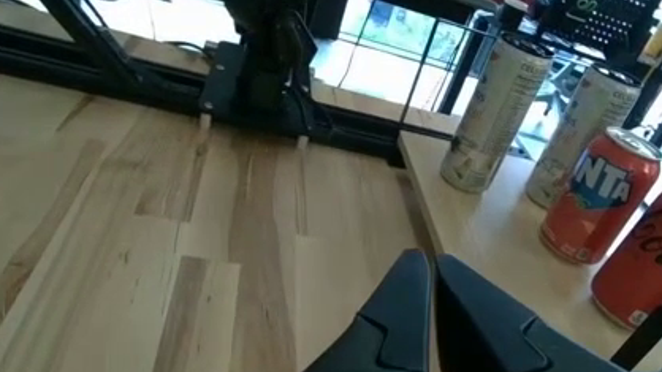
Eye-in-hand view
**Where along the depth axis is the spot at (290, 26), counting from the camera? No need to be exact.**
52 cm

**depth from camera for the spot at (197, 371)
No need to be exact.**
33 cm

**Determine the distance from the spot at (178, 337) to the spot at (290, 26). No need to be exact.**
32 cm

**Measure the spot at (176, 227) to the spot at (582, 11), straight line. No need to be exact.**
216 cm

